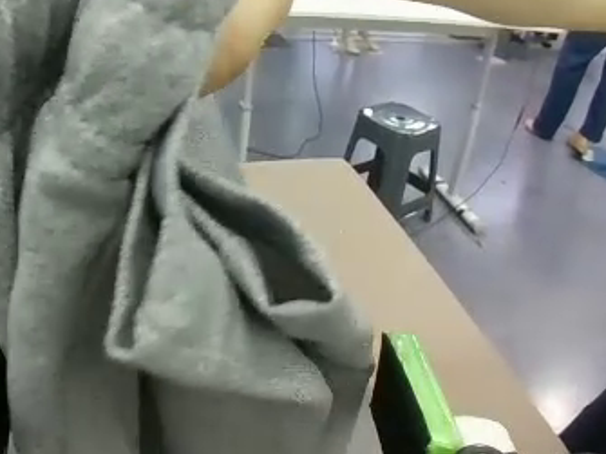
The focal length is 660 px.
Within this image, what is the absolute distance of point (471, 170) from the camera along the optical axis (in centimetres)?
307.1

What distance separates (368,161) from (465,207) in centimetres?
45.8

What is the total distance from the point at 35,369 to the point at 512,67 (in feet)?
15.925

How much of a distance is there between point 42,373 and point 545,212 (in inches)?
115.41

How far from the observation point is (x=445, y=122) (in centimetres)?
352.7

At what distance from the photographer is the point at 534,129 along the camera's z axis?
3474mm

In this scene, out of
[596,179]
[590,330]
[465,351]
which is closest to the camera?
[465,351]

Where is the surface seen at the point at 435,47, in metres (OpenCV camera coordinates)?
(1.005, -1.298, 4.678)

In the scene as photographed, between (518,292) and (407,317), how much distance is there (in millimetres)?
1704

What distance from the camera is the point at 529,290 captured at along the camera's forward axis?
2.310 meters

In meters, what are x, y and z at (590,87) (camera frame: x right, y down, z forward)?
(1.857, -0.833, 3.849)

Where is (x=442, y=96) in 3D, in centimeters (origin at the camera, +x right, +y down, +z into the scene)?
(85.7, -76.9, 386.6)

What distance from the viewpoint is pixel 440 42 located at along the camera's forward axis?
15.772ft

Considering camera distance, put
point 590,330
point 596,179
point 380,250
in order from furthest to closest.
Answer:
point 596,179 → point 590,330 → point 380,250

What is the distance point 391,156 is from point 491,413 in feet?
5.969

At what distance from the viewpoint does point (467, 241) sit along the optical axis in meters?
2.545

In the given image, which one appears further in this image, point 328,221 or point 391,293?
point 328,221

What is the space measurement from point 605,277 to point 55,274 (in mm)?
2655

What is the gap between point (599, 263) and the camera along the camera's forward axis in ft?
8.239

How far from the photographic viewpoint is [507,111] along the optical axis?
3.800 m

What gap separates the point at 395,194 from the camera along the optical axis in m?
2.441

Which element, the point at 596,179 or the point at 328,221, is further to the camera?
the point at 596,179
